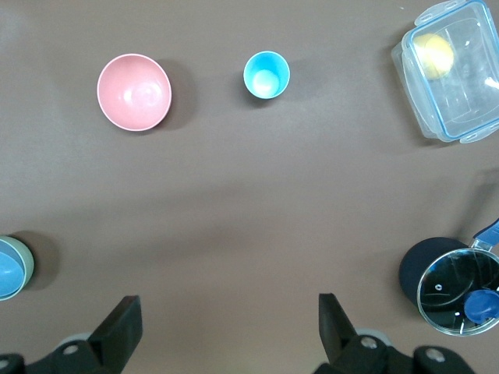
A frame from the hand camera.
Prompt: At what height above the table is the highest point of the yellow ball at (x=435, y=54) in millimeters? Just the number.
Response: 39

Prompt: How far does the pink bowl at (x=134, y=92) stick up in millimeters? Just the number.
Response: 34

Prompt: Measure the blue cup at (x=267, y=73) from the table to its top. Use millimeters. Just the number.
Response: 39

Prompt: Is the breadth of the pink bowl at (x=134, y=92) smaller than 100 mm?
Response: no

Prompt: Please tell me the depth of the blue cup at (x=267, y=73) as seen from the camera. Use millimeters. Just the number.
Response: 571

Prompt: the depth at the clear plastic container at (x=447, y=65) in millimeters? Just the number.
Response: 539

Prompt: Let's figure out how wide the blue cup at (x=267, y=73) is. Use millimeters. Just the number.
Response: 83

